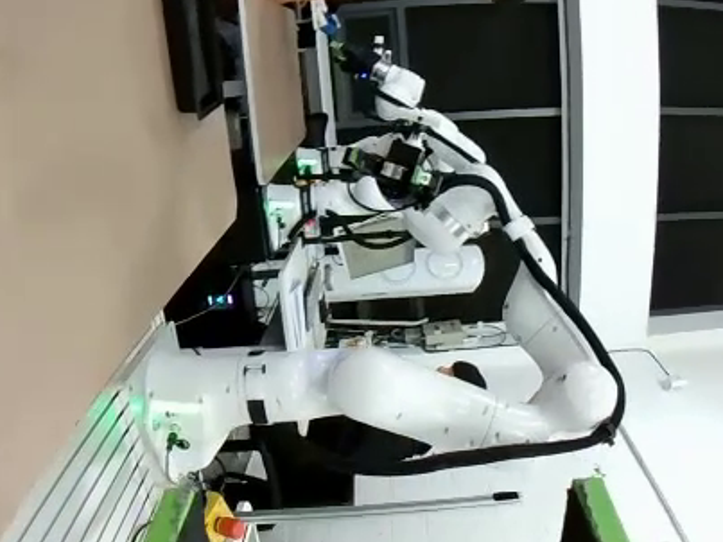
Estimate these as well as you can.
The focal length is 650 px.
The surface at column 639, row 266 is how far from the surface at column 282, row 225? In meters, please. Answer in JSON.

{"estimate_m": 3.67}

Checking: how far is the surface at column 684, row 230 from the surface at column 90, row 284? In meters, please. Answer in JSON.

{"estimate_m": 5.18}

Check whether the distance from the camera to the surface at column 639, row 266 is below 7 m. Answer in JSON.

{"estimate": true}

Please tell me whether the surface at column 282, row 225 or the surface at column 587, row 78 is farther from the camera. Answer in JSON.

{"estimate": "surface at column 587, row 78"}

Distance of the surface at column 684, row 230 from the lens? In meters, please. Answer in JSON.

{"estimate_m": 4.83}

